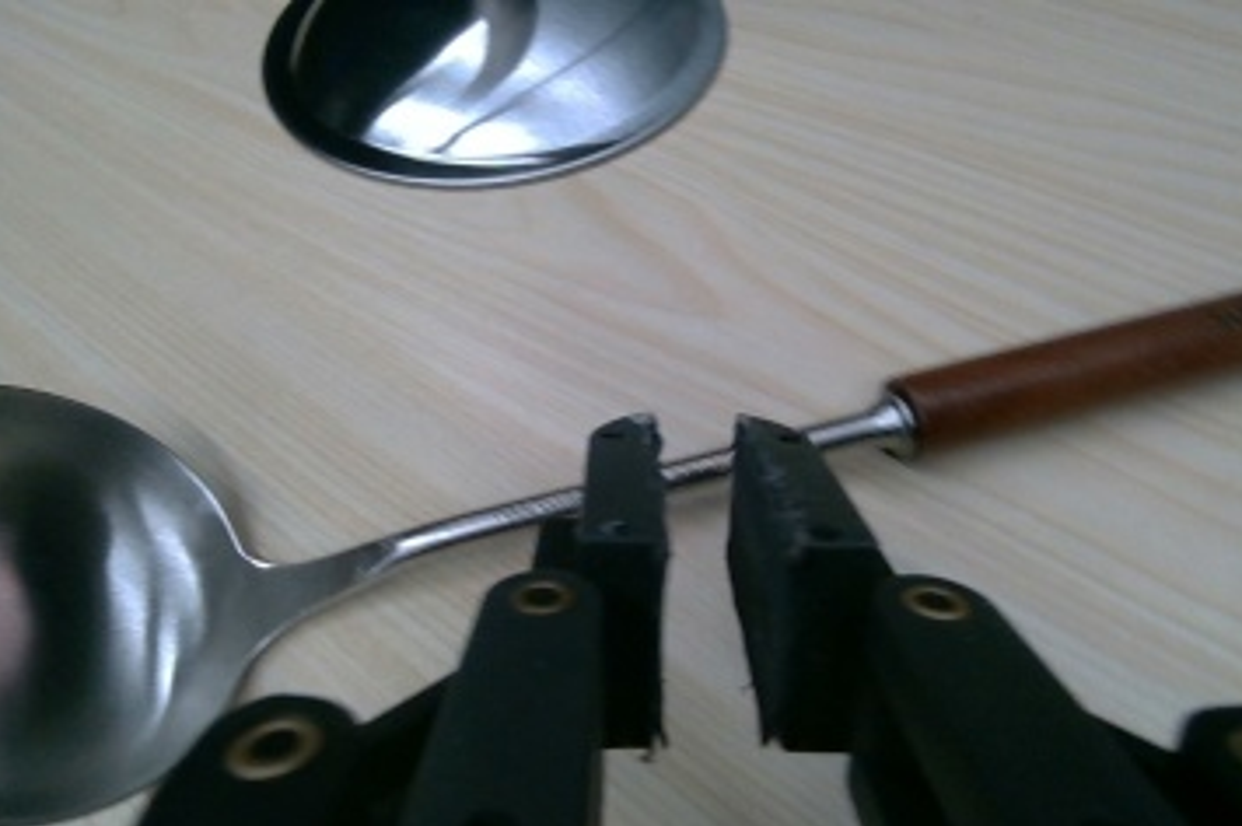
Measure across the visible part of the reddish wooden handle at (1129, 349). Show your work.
Real size ≈ 1.4 cm
Endpoints: (1123, 324), (1139, 388)
Size in pixels = √((1139 - 1123)² + (388 - 324)²) = 66 px
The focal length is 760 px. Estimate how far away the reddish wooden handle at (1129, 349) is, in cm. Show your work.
Depth = focal length · real size / size in pixels = 760 · 1.4 / 66 = 16.1 cm
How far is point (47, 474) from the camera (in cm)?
14.7
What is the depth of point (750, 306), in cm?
18.1
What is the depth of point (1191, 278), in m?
0.18
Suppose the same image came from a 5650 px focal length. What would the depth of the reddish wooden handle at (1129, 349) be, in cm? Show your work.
Depth = focal length · real size / size in pixels = 5650 · 1.4 / 66 = 119.8 cm
